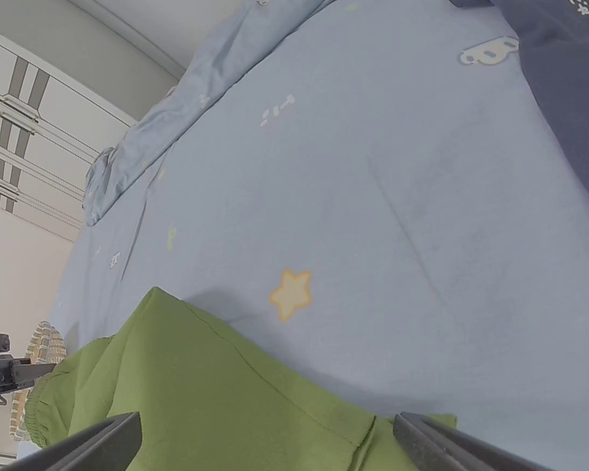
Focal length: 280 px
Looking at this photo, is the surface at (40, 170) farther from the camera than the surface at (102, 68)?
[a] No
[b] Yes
b
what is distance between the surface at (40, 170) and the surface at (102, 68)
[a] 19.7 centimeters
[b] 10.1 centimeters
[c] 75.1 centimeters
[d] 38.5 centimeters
c
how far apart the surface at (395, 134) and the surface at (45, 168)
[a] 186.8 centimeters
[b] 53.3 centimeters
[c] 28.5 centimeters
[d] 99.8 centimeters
a
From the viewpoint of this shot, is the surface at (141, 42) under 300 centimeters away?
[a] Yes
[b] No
a
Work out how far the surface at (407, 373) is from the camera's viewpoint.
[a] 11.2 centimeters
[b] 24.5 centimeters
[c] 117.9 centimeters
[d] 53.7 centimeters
a
